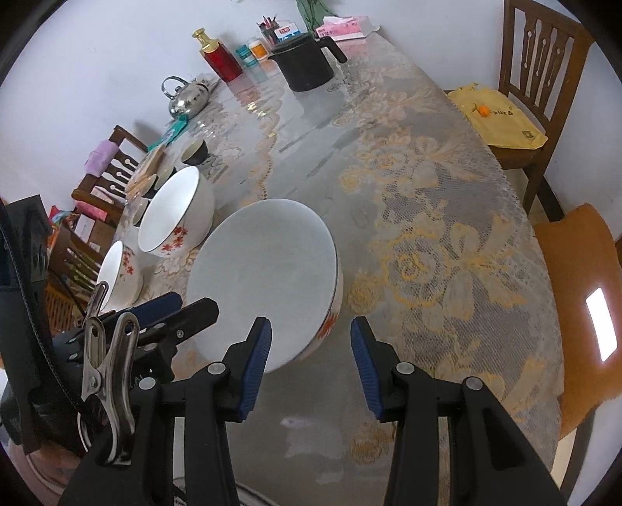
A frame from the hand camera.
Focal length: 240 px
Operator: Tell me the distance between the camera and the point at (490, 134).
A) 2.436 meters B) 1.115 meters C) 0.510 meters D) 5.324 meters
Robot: C) 0.510 meters
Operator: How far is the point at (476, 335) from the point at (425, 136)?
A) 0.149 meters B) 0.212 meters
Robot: B) 0.212 meters
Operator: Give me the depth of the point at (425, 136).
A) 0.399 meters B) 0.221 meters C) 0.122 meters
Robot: B) 0.221 meters
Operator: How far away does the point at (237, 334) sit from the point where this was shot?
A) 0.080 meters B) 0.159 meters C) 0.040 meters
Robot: B) 0.159 meters
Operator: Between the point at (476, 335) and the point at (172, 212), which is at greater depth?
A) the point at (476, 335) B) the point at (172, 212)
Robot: B) the point at (172, 212)
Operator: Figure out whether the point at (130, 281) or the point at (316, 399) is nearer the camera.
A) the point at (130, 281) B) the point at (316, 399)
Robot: B) the point at (316, 399)
